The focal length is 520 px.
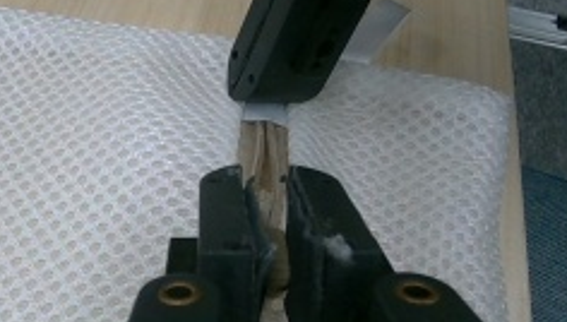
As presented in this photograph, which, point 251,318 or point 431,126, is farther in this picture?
point 431,126

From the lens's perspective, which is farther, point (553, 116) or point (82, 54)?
point (553, 116)

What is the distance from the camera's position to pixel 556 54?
1.322 m

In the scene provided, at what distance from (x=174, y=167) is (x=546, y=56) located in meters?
1.359

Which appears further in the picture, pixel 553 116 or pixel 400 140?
pixel 553 116

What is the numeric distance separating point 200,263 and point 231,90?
0.090 meters

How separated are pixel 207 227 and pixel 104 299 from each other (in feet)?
0.202

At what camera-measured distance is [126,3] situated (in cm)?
18.0

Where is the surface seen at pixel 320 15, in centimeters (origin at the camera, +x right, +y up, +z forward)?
(0.9, 3.6, 13.2)

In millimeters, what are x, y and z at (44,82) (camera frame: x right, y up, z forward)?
(-73, 24, 152)

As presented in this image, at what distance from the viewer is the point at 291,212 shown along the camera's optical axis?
0.088 metres

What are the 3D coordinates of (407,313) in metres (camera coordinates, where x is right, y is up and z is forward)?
(0.015, -0.019, 0.066)

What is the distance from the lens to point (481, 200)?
15.0 cm

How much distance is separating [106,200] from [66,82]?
4.3cm

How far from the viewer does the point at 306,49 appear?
13.9cm

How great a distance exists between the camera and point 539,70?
1.281m

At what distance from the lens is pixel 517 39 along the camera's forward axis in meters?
1.324

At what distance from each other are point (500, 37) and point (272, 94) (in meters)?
0.101

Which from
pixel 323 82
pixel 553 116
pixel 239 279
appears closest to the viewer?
pixel 239 279

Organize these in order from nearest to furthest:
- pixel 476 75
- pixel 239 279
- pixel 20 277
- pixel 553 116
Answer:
pixel 239 279
pixel 20 277
pixel 476 75
pixel 553 116

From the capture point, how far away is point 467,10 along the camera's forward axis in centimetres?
20.8

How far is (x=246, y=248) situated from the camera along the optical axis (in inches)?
2.87
